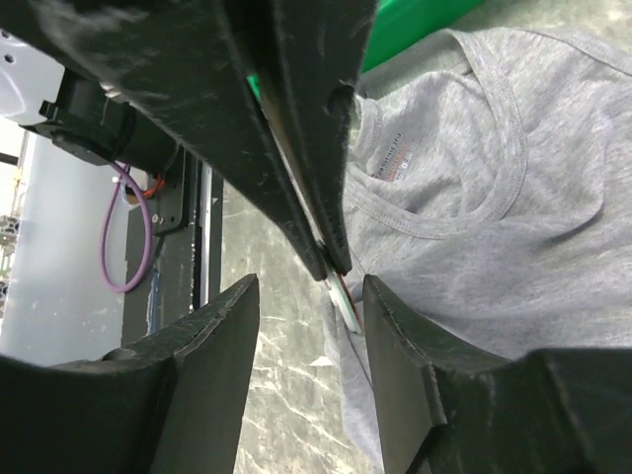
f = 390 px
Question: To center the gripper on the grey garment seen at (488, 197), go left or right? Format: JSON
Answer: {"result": "right"}

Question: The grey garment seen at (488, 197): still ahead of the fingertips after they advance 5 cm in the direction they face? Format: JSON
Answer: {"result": true}

